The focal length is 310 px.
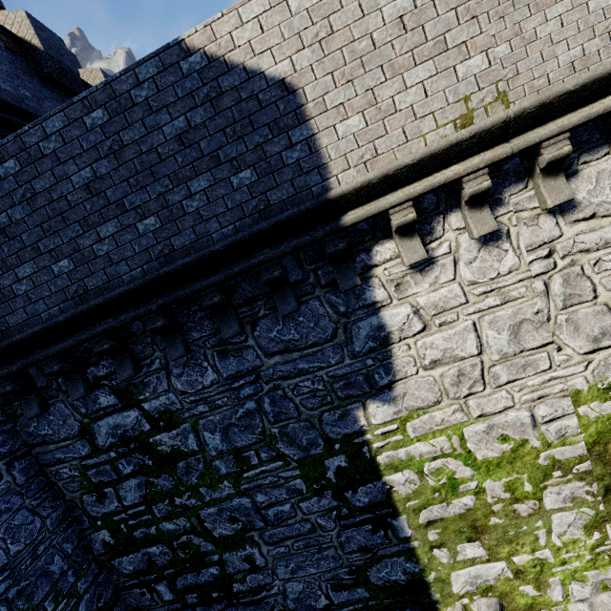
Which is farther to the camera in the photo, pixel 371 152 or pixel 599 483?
pixel 599 483

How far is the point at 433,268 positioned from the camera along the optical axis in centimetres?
457

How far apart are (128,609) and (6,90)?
41.5 feet

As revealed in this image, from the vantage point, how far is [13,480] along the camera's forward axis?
212 inches

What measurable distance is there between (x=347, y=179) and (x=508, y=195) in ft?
7.64

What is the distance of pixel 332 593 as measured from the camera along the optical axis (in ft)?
19.3

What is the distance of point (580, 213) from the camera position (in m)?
4.27

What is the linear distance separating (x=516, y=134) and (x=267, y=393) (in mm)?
5075

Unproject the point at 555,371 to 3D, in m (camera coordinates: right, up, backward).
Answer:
(3.86, -1.02, -4.72)

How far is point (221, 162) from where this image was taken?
4047mm

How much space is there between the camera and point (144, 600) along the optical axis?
6301mm

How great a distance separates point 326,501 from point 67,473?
4.94 metres

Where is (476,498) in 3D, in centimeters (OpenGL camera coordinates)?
(294, -332, -524)

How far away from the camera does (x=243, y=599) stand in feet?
19.9

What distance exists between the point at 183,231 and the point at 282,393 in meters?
2.98

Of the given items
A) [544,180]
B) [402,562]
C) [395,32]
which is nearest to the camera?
[395,32]

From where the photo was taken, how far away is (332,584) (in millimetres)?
5836

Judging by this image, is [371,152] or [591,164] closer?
[371,152]

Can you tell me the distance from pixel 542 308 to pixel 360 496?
430cm

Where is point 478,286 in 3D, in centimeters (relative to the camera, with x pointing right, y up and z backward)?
(259, 28, -457)

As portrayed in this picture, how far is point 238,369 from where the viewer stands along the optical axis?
5.14 meters

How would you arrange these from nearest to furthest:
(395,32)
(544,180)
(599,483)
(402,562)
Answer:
(395,32) < (544,180) < (599,483) < (402,562)

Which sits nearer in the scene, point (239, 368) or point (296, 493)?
point (239, 368)
